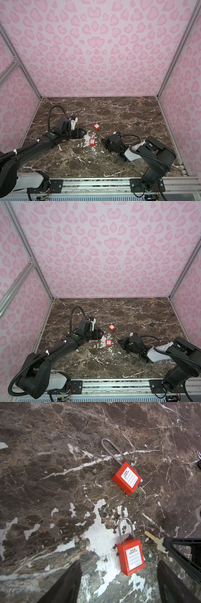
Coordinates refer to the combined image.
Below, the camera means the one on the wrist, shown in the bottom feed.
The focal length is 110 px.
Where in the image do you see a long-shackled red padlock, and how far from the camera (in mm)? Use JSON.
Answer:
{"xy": [126, 480], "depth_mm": 202}

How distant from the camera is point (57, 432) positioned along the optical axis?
19.6 cm

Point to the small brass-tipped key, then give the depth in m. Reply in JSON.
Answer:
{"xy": [153, 538], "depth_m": 0.216}

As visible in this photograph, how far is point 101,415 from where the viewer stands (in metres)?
0.233

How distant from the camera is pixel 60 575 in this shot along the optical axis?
0.164 metres

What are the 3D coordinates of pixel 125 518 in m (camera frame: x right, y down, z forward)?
(0.047, 0.027, 0.200)

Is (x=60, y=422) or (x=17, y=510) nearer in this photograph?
(x=17, y=510)

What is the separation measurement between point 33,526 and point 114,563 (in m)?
0.134

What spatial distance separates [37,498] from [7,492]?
32 mm

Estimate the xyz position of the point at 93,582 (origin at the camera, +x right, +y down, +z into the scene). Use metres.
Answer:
(-0.009, 0.115, 0.176)

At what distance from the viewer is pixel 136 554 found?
0.608 feet

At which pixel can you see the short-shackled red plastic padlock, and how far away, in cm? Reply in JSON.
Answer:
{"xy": [130, 558], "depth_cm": 18.0}

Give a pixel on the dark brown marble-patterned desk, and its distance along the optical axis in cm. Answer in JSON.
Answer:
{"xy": [31, 471], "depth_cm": 17.4}

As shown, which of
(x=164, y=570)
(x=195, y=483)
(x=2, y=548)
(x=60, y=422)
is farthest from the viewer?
(x=195, y=483)

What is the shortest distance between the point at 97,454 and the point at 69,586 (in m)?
0.194

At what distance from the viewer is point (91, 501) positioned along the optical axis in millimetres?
196

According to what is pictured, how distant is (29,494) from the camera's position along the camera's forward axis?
16.9 centimetres

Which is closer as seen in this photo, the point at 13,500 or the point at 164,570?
the point at 164,570

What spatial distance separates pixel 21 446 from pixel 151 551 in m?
0.276

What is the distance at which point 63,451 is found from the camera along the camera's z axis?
0.637ft

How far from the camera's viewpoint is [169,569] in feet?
0.238
